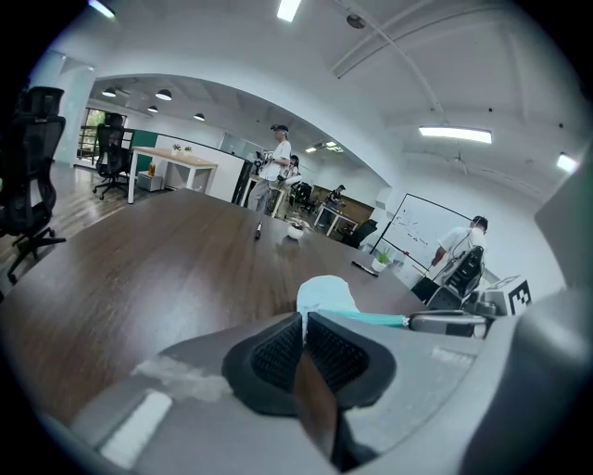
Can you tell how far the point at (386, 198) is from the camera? 3.26 m
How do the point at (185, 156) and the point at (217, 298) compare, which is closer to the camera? the point at (217, 298)
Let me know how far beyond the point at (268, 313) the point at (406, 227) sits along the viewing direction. 1.65 m
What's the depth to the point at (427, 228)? 1.57 m
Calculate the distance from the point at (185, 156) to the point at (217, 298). 2.24 m
